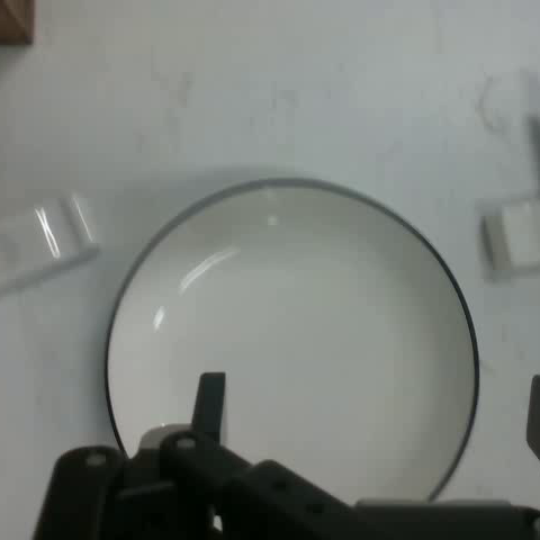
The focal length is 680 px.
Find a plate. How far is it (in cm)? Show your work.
Position in the image: (295, 287)
Opposite edges: (120, 295), (477, 373)
Span in pixels = sqrt((477 - 120)^2 + (373 - 295)^2) = 365 px
Physical span ≈ 19.8 cm
Depth = focal length * physical span / span in pixels = 680 * 19.8 / 365 = 36.9 cm
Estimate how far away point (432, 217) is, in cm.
39.7
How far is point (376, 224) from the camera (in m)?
0.377
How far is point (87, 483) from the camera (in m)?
0.113
